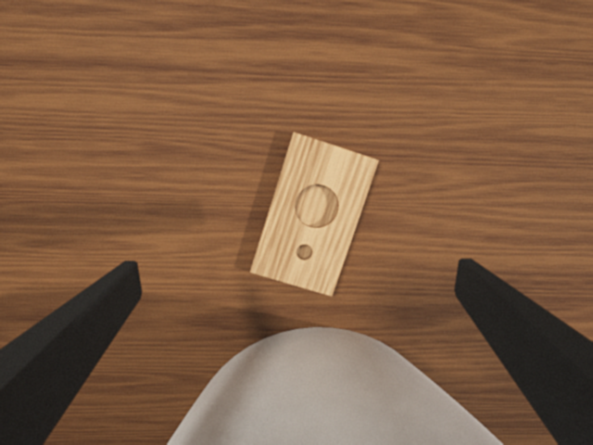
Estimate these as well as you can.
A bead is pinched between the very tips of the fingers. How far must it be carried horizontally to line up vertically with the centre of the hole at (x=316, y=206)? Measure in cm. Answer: 2.0
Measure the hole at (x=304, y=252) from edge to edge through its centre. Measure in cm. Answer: 0.9
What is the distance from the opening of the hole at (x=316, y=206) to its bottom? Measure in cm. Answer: 0.5
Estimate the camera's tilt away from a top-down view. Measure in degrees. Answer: 9
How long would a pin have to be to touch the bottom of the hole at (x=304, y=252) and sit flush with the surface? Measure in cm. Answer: 0.6
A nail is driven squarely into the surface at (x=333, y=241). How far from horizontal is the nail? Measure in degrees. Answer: 90
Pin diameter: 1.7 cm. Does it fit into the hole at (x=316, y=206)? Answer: Yes.
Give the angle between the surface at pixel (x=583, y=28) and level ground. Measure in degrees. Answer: 0
